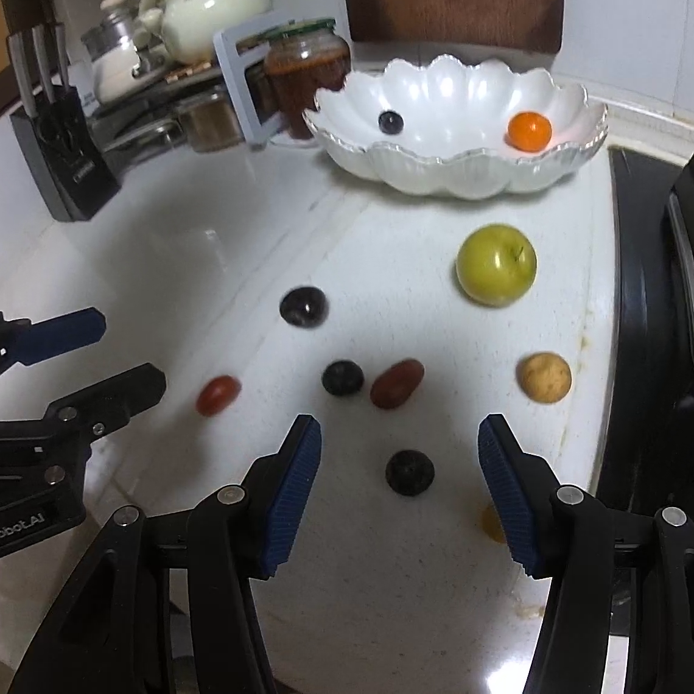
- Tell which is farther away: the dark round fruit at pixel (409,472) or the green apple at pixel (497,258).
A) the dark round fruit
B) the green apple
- B) the green apple
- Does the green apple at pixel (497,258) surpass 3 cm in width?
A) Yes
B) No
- A) Yes
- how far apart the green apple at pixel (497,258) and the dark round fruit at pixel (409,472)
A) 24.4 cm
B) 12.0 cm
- B) 12.0 cm
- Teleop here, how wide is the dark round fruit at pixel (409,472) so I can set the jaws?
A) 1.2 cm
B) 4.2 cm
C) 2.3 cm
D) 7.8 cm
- C) 2.3 cm
